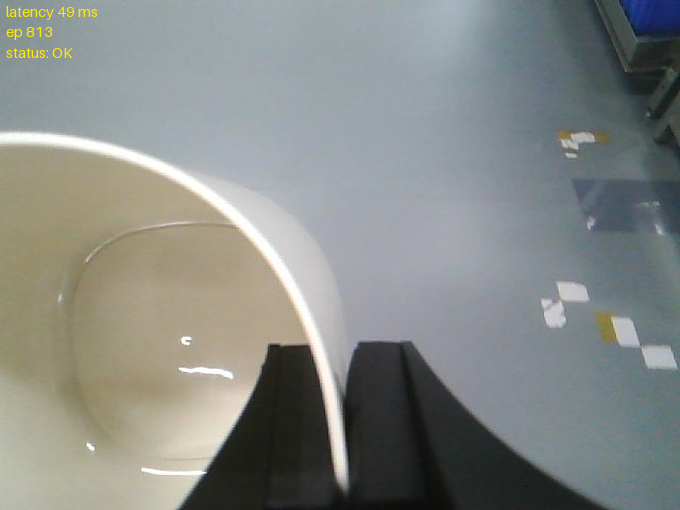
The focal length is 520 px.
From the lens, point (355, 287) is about 1.23 meters away.
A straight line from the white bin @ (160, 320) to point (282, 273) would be 0.10 meters long.
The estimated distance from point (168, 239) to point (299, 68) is 1.70 meters.
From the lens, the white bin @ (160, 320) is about 0.18 meters away.
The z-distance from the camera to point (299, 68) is 1.77 meters.
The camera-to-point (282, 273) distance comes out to 0.10 meters.
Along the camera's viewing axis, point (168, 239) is 0.17 meters out.
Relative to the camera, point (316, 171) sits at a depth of 1.47 meters.
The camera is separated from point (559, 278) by 1.24 meters.
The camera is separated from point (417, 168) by 1.47 meters.
